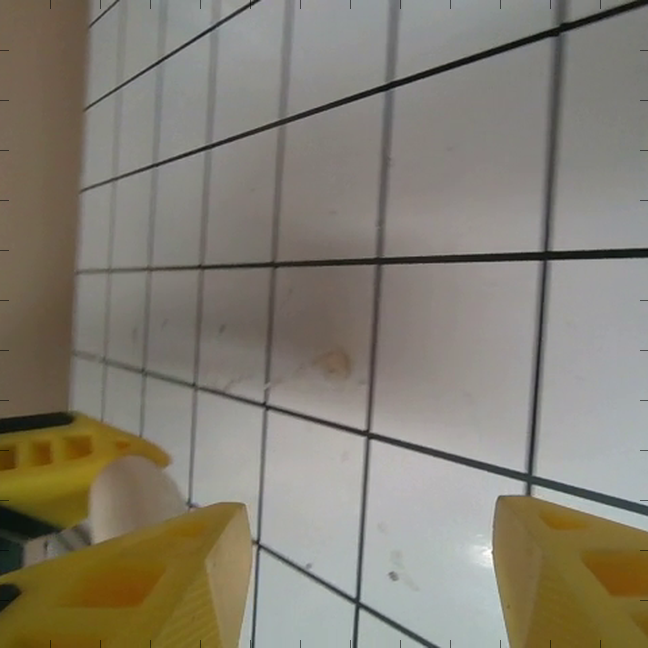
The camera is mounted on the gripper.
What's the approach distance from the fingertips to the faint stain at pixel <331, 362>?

217 millimetres

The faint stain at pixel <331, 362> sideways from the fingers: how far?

Left by 19 millimetres

